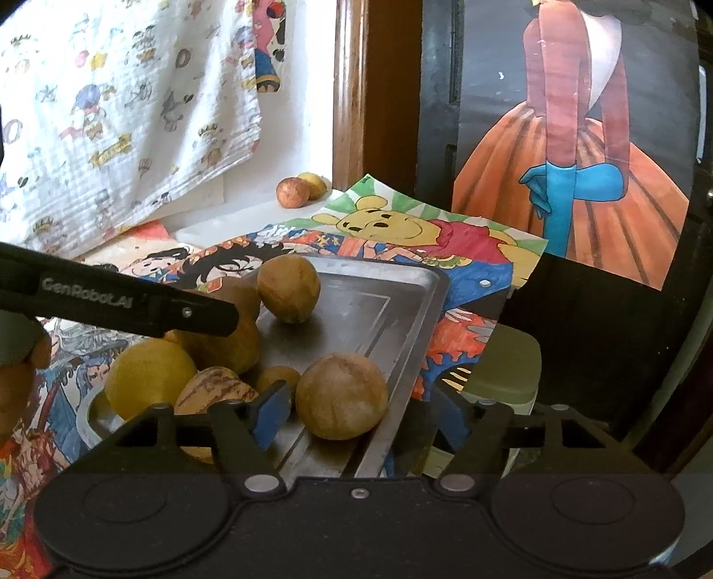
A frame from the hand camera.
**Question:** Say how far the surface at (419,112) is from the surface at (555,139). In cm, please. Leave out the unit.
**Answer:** 32.8

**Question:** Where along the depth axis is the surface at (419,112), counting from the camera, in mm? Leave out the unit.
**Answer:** 697

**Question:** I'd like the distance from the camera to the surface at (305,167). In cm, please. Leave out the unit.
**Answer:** 67.4

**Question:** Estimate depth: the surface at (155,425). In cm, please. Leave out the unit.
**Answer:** 6.9

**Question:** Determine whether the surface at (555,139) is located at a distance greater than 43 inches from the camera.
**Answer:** No.

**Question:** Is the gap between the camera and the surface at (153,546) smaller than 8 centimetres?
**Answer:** Yes.

